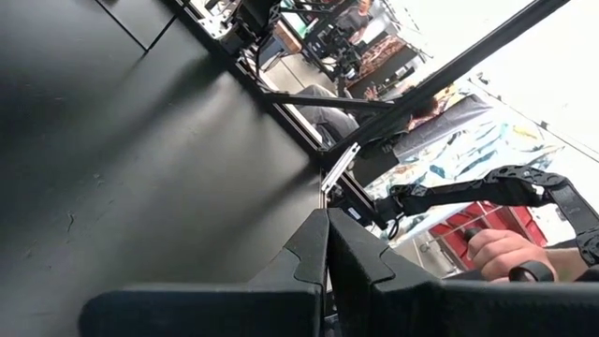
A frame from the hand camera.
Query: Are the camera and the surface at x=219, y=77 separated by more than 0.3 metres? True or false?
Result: True.
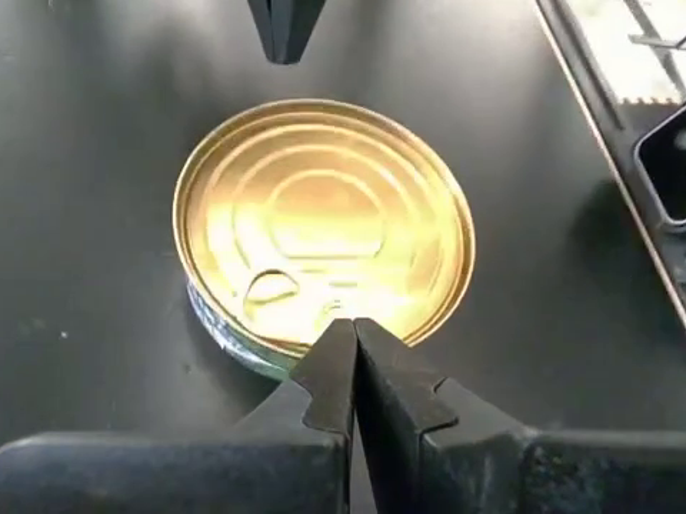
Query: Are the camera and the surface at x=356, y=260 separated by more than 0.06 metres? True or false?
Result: True.
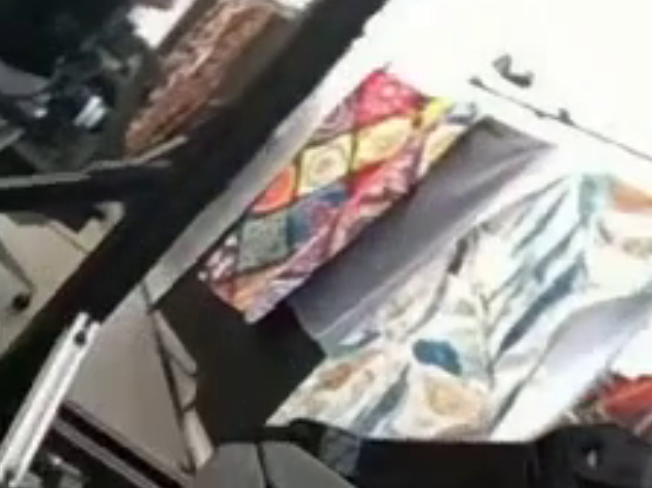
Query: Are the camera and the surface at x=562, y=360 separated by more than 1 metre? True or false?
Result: True.
